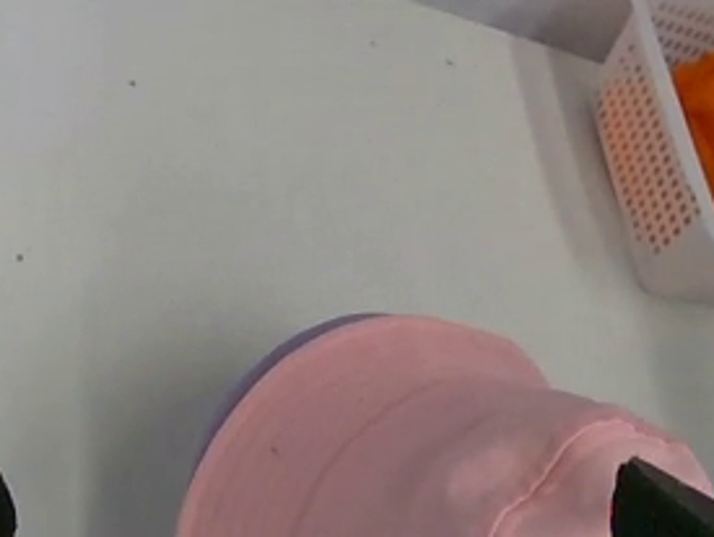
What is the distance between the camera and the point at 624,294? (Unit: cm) 77.0
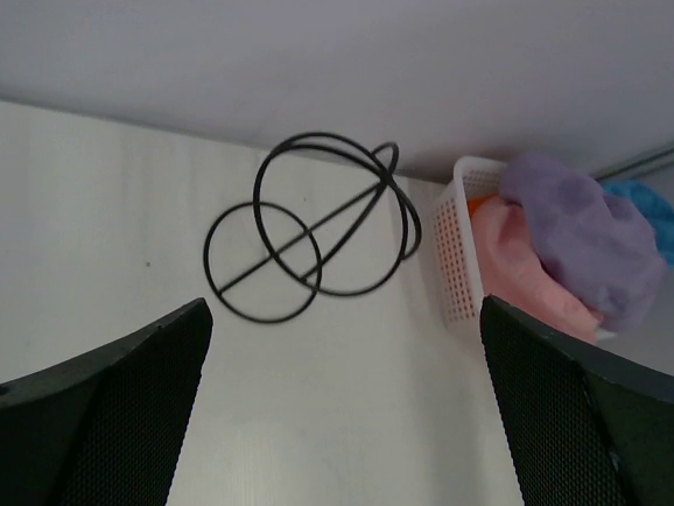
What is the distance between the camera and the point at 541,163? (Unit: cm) 58.5
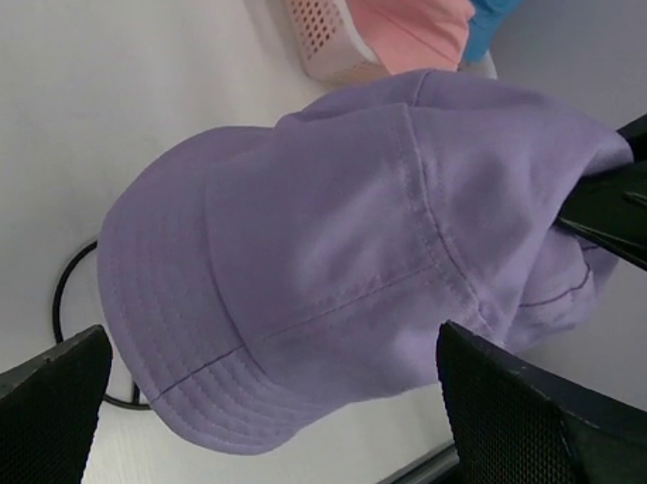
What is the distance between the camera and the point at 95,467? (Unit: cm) 36.8
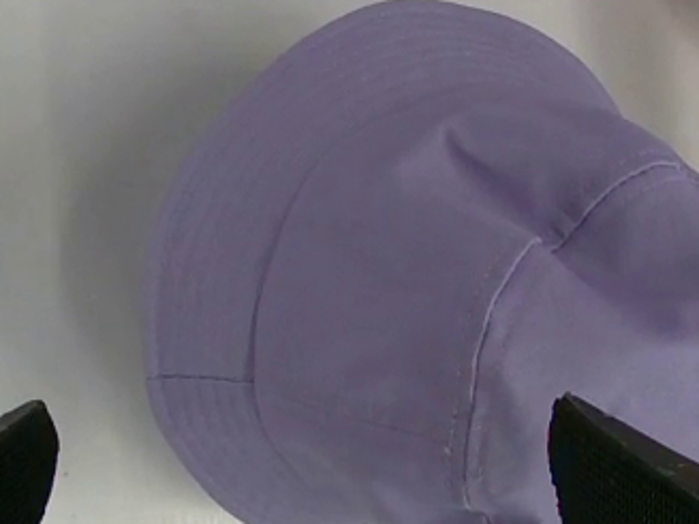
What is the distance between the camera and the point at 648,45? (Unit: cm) 61.9
